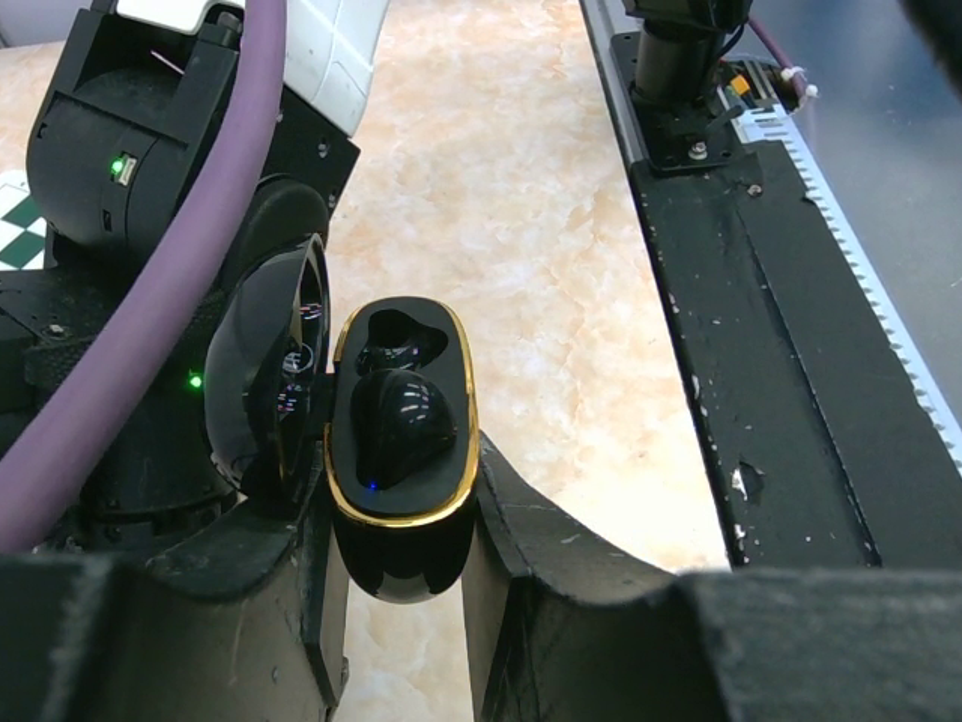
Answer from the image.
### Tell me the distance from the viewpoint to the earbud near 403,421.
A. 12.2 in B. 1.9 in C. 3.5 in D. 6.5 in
C

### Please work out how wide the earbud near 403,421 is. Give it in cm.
1.5 cm

